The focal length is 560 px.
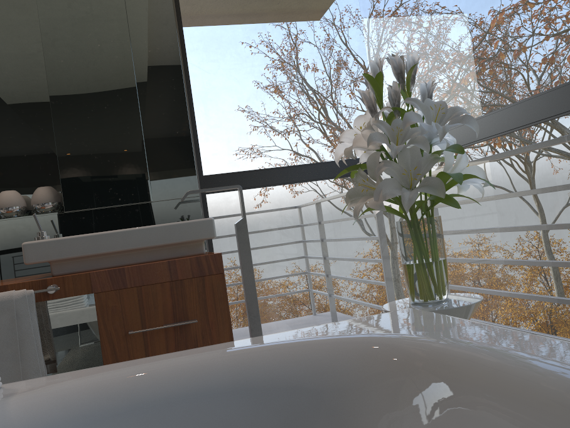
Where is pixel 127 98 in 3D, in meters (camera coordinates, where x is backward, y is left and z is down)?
(-2.63, 0.74, -0.55)

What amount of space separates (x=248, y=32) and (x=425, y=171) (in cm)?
426

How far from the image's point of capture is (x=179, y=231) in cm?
227

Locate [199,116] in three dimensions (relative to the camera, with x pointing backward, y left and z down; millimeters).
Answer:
(-5204, 802, -910)

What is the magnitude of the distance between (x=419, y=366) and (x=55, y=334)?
1552mm

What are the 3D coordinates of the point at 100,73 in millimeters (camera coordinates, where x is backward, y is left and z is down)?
(-2604, 864, -660)

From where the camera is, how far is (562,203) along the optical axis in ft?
11.5

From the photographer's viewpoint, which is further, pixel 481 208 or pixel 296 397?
pixel 481 208

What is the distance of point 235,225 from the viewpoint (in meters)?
2.46

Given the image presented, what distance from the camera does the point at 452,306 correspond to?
161cm

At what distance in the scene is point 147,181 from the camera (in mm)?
2627

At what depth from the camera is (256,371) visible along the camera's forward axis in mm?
1232

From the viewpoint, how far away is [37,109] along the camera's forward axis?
2746mm

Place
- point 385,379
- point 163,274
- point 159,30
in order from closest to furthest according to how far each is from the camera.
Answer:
point 385,379
point 163,274
point 159,30

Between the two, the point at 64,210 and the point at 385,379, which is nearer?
the point at 385,379

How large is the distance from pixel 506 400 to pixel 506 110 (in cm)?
135

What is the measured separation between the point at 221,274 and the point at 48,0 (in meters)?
1.53

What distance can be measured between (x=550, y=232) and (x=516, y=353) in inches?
116

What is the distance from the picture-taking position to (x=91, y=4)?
2.61 m

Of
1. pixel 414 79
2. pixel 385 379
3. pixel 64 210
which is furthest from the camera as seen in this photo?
pixel 64 210

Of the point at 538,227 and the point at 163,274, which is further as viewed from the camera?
the point at 538,227

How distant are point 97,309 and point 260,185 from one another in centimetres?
104

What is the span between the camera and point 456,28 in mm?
4296
